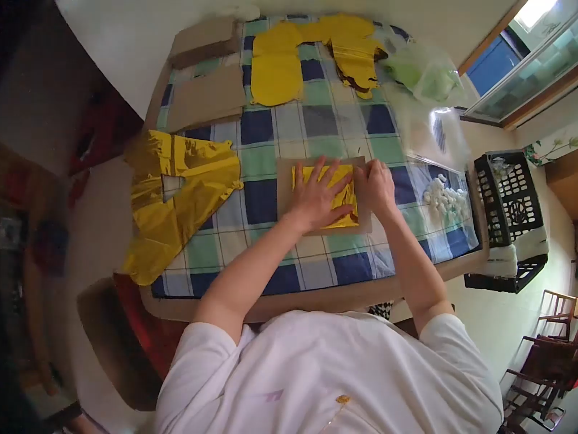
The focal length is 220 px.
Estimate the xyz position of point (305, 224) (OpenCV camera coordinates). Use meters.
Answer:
(0.029, 0.013, 0.397)

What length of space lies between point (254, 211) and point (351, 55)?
1.734ft

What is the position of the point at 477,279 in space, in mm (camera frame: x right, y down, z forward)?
(674, 235, 562)

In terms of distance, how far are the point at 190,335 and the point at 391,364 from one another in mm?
251

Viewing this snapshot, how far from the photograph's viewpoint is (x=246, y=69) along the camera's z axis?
503 mm

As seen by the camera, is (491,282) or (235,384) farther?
(491,282)

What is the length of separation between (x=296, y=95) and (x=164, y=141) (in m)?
0.34

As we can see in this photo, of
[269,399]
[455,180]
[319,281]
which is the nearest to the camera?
[269,399]

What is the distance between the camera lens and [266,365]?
22.0 cm

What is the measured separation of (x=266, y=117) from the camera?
47.2cm

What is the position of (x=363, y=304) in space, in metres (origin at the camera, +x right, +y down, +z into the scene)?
(0.151, 0.184, 0.421)

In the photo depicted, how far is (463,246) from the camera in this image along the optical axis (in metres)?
0.43

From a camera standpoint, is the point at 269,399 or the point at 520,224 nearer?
the point at 269,399

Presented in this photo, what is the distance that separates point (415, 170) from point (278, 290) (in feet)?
1.35

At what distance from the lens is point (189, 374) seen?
181 millimetres

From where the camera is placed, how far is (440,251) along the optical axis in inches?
16.65

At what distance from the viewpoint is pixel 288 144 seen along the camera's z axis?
1.518 ft

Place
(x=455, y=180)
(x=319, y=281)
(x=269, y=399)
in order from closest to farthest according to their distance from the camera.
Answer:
1. (x=269, y=399)
2. (x=319, y=281)
3. (x=455, y=180)

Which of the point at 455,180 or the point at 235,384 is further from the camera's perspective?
the point at 455,180

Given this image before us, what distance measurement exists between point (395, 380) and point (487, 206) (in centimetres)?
60.2

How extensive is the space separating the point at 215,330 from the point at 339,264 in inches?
10.72

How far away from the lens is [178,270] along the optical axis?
42.0cm

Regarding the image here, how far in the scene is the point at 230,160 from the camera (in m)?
0.45
